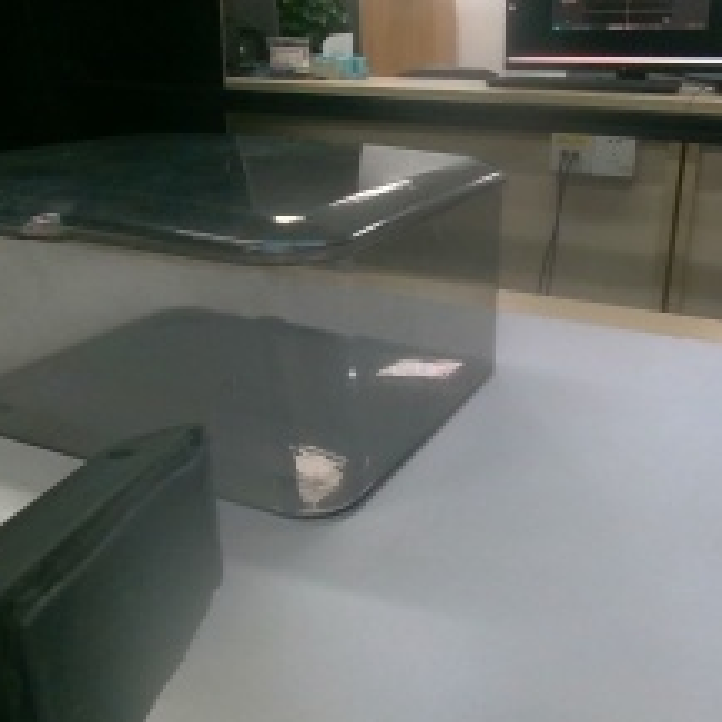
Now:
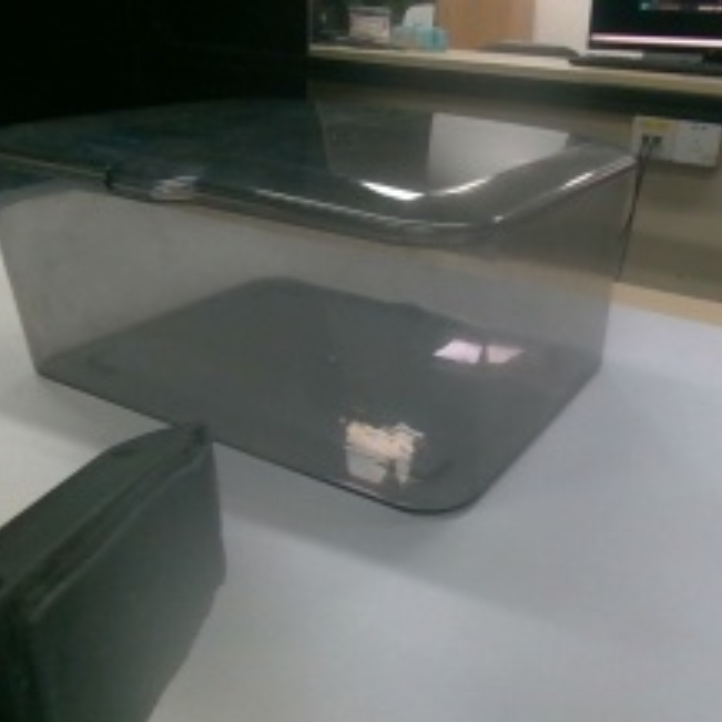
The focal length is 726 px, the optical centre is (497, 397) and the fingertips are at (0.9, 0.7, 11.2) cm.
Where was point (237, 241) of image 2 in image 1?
[114, 272]
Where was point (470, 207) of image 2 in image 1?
[329, 226]
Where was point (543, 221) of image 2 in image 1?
[407, 235]
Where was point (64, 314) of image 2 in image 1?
out of view
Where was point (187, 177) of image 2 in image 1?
[51, 213]
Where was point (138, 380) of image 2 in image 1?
[35, 415]
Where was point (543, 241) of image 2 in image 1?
[409, 254]
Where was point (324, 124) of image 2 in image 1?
[231, 156]
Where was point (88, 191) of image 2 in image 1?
out of view
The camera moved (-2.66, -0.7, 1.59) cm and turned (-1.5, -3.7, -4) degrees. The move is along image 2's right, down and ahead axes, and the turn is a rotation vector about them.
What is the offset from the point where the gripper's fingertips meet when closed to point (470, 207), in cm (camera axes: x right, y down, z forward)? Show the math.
Match in image 1: (329, 226)
Lens distortion: small
Corrected for the turn = (329, 226) rotated by (1.5, 3.7, 4) degrees = (390, 198)
Disparity in x = 390 - 470 = -80 px
Pixels from centre = 390 - 497 = -107 px
Depth = (focal length * move right - pixels from centre * move ahead) / disparity = (726 * (-2.66) - (-107) * 1.59) / (-80) = (-1931.16 - (-170.13)) / (-80) = -1761.03 / (-80) = 22.0 cm
Right of the camera = (x - centre x) * depth / focal length = (470 - 497) * 22.0 / 726 = -0.8 cm
Down from the camera = (y - centre y) * depth / focal length = (207 - 397) * 22.0 / 726 = -5.8 cm
Offset = (right, down, depth) - fingertips = (-0.8, -5.8, 22.0) - (0.9, 0.7, 11.2) = (-1.7, -6.5, 10.8) cm
If I closed now, would that point be between the fingertips? no
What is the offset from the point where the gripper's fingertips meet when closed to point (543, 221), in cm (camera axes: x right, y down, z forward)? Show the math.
Match in image 1: (407, 235)
Lens distortion: small
Corrected for the turn = (407, 235) rotated by (1.5, 3.7, 4) degrees = (466, 212)
Disparity in x = 466 - 543 = -77 px
Pixels from centre = 466 - 497 = -31 px
Depth = (focal length * move right - pixels from centre * move ahead) / disparity = (726 * (-2.66) - (-31) * 1.59) / (-77) = (-1931.16 - (-49.29)) / (-77) = -1881.87 / (-77) = 24.4 cm
Right of the camera = (x - centre x) * depth / focal length = (543 - 497) * 24.4 / 726 = 1.5 cm
Down from the camera = (y - centre y) * depth / focal length = (221 - 397) * 24.4 / 726 = -5.9 cm
Offset = (right, down, depth) - fingertips = (1.5, -5.9, 24.4) - (0.9, 0.7, 11.2) = (0.6, -6.6, 13.2) cm
If I closed now, would that point be between the fingertips? no
